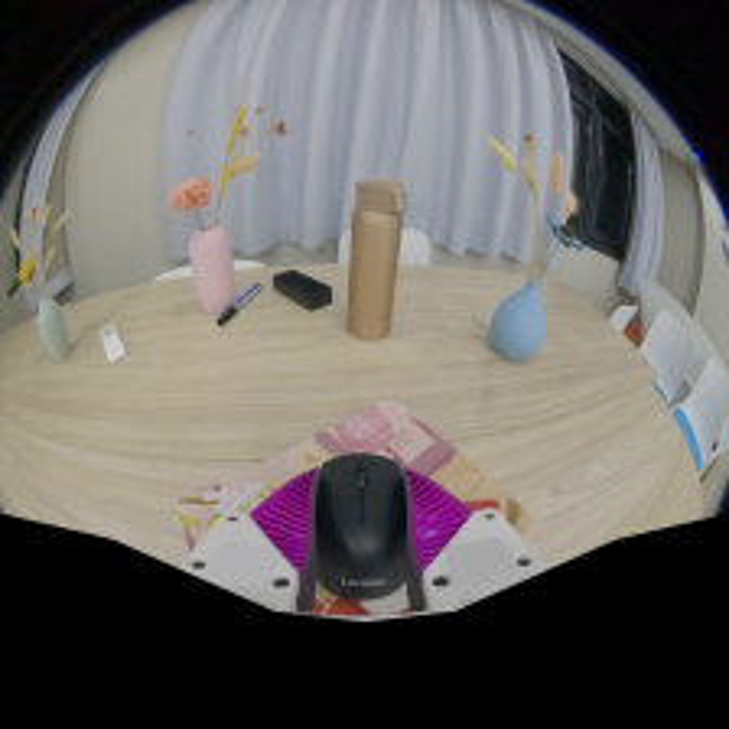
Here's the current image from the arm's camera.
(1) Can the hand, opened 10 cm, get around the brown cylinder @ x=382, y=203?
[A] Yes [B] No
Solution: [A]
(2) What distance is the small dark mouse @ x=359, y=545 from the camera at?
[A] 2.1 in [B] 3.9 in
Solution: [B]
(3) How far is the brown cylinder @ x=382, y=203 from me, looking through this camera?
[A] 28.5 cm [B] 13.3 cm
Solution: [A]
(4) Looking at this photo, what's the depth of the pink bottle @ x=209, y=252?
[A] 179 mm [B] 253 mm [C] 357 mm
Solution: [C]
